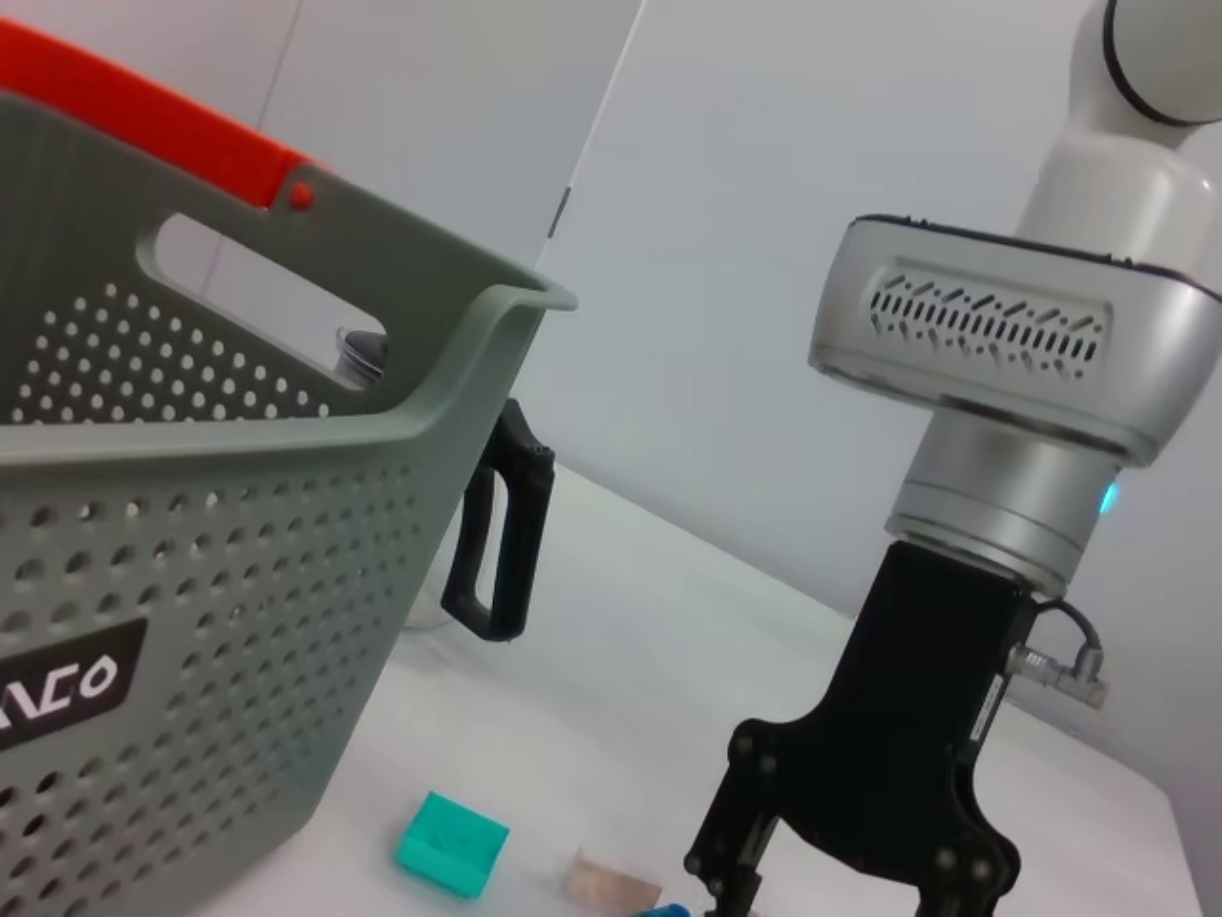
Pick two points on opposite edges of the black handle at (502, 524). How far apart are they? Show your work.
Real size ≈ 10.0 cm
Edge pixels: (478, 635), (525, 420)
Size in the image = sqrt((525 - 478)^2 + (635 - 420)^2) = 220 px
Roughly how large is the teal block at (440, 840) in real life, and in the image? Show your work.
Real size ≈ 3.1 cm
Edge pixels: (408, 825), (492, 866)
Size in the image = sqrt((492 - 408)^2 + (866 - 825)^2) = 93 px
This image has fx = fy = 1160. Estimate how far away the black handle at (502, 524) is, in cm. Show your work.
Distance from the camera = focal length * real size / size in the image = 1160 * 10.0 / 220 = 52.7 cm
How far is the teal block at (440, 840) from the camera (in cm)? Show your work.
Distance from the camera = focal length * real size / size in the image = 1160 * 3.1 / 93 = 38.7 cm
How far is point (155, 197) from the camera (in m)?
0.419
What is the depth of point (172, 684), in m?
0.253
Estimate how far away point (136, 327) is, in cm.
42.6
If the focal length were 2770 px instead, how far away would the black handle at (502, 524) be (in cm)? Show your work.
Distance from the camera = focal length * real size / size in the image = 2770 * 10.0 / 220 = 125.9 cm
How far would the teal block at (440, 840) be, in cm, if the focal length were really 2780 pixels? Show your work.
Distance from the camera = focal length * real size / size in the image = 2780 * 3.1 / 93 = 92.7 cm
